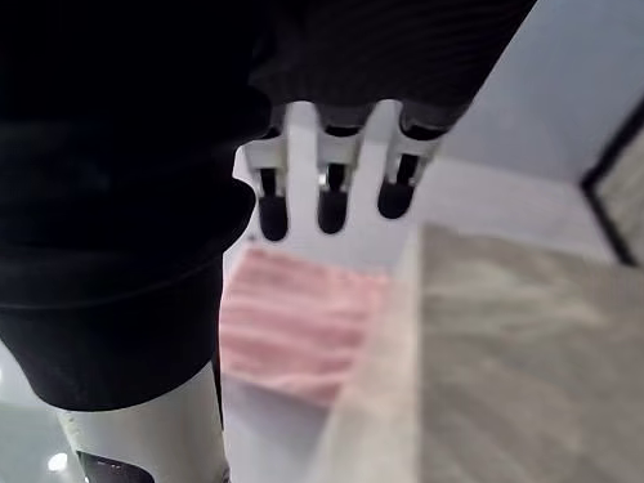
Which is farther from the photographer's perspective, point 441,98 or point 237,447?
point 237,447

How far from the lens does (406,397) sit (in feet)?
0.660

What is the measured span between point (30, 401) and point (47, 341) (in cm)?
74.8

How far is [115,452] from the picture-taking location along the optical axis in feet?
0.289

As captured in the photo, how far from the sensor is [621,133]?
1.191m

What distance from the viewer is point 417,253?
11.05 inches

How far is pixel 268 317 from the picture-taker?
72.4 cm

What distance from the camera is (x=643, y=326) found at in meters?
0.240

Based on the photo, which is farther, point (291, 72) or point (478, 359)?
point (478, 359)

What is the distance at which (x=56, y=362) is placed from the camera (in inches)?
2.87

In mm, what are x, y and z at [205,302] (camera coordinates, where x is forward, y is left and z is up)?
(82, 25, -13)

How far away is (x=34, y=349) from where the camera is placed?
0.234 feet

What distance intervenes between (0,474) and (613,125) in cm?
169.7

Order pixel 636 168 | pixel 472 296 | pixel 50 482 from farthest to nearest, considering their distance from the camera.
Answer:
pixel 636 168 → pixel 50 482 → pixel 472 296

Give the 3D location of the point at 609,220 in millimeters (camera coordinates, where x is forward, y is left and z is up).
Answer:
(1147, -848, 60)

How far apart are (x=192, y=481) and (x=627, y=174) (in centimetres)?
138.6

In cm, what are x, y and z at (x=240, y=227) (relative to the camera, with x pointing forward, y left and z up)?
(7.4, 1.6, 0.3)

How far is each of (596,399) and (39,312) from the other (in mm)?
246

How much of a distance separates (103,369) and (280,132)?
0.307 ft

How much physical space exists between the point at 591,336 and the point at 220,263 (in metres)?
0.241

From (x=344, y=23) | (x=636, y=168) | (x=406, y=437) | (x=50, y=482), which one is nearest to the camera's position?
(x=344, y=23)

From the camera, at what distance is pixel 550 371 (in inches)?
8.21

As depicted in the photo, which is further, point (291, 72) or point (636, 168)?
point (636, 168)
